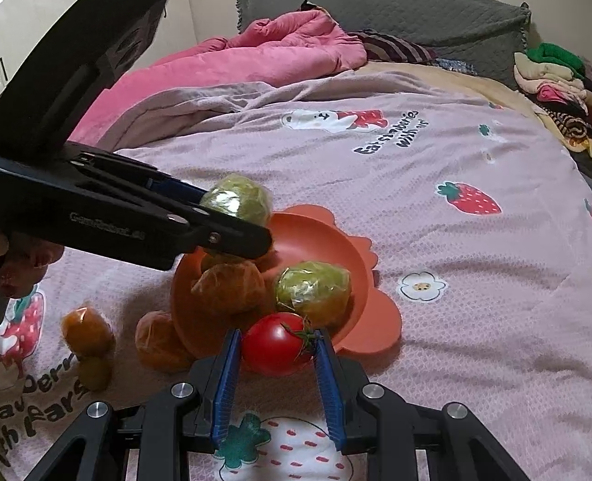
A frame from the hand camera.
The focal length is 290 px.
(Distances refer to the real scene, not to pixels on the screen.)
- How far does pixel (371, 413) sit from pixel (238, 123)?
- 0.48 m
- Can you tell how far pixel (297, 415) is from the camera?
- 0.13 m
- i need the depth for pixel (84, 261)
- 0.23 m
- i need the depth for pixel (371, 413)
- 0.07 m
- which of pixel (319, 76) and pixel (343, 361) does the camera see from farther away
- pixel (319, 76)
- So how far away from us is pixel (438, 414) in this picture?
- 0.06 m
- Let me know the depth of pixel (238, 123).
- 0.46 m
